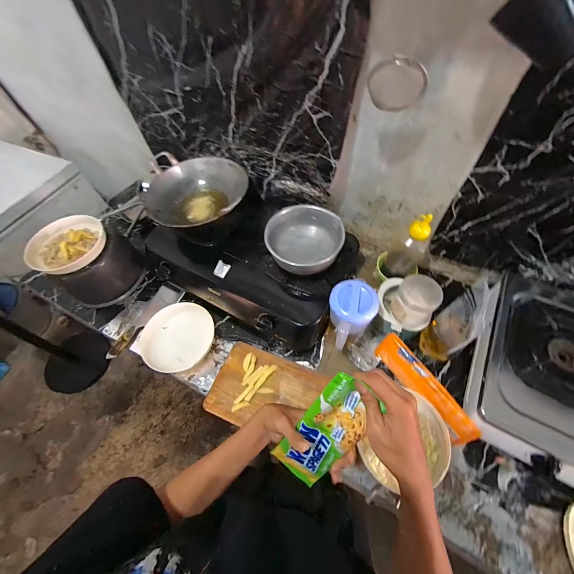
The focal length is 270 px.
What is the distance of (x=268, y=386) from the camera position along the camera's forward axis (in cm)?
67.4

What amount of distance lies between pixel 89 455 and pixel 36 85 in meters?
1.535

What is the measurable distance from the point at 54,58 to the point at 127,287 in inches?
36.83

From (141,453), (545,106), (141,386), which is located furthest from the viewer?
(141,386)

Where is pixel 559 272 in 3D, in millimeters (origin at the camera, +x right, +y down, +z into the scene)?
(629, -34, 613)

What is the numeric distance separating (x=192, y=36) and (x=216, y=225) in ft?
1.374

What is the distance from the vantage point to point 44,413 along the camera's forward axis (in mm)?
1337

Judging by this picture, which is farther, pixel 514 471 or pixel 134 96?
pixel 134 96

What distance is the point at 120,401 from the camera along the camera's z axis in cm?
138.0

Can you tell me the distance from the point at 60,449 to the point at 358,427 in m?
1.492

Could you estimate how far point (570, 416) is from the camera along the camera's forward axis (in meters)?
0.508

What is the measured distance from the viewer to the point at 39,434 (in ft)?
4.243

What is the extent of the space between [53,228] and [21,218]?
0.415 meters

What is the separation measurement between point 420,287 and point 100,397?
154.6 cm

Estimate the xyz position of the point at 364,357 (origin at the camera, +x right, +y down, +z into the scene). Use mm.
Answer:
(198, 178, 691)

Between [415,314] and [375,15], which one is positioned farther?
[415,314]

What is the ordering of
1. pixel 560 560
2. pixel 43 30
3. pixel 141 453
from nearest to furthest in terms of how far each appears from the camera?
pixel 560 560
pixel 43 30
pixel 141 453

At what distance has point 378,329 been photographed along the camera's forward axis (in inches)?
29.71

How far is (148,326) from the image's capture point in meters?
0.755

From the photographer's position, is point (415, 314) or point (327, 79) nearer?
point (327, 79)

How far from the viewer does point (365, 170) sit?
2.153 ft

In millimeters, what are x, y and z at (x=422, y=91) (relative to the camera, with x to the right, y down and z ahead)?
(226, -327, 440)

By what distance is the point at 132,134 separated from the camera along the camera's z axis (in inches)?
47.35
